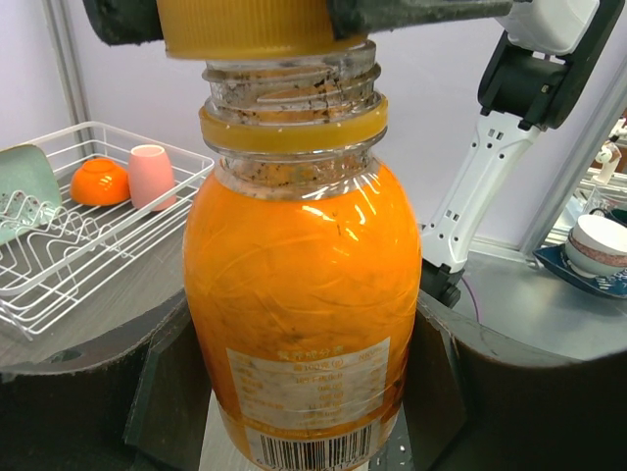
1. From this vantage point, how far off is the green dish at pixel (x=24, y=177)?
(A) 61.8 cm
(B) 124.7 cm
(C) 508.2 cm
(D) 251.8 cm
A
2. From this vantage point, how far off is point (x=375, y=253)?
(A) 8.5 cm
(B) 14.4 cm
A
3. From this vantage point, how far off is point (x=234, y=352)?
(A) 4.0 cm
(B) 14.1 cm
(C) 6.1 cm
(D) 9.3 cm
D
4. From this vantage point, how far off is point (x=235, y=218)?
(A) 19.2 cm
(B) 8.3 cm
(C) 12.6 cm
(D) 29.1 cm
B
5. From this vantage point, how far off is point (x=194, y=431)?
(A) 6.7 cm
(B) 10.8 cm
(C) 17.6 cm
B
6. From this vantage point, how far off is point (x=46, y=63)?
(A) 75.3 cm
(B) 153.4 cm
A
